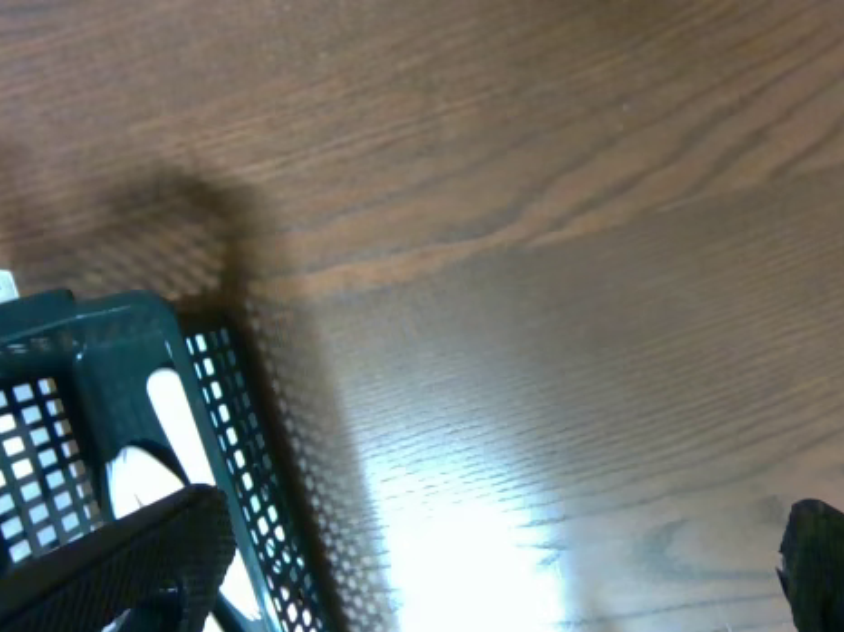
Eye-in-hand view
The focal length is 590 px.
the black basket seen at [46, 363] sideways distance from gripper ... Left: 251 millimeters.
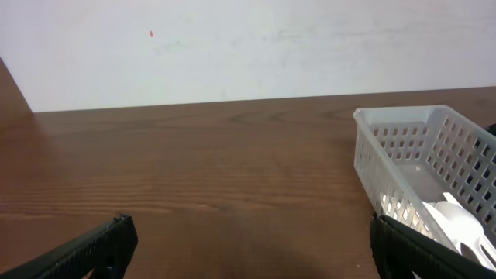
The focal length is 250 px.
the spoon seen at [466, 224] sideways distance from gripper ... Right: 227 millimeters.
